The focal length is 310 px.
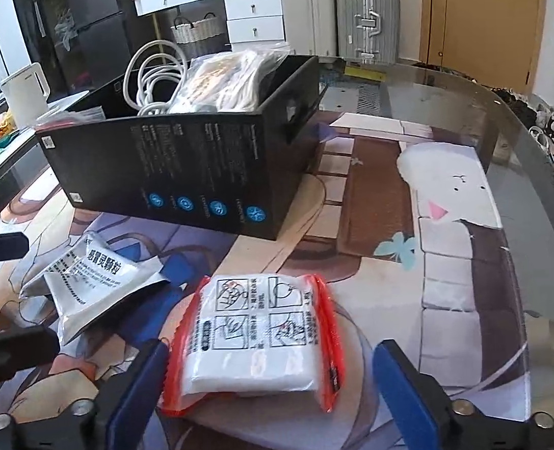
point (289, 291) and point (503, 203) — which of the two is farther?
point (503, 203)

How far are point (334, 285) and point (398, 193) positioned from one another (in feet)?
0.296

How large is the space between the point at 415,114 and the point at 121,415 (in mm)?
365

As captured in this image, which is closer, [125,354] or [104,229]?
[125,354]

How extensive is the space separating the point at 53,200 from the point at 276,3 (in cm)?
180.5

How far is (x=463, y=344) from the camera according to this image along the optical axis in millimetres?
119

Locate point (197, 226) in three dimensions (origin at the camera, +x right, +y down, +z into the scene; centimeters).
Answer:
(-4.8, 0.0, 18.8)

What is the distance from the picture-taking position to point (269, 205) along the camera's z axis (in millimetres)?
160

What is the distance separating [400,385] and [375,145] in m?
0.208

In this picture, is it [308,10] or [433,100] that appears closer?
[433,100]

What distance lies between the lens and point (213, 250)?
17.3cm

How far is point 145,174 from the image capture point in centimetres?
17.3

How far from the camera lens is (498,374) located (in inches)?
4.13

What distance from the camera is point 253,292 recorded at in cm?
12.5

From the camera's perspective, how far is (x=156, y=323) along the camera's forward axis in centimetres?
13.9

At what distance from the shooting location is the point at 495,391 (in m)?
0.099

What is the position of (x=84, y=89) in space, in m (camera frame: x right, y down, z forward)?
(-1.688, -1.276, 2.234)

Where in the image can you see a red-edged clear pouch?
(261,344)
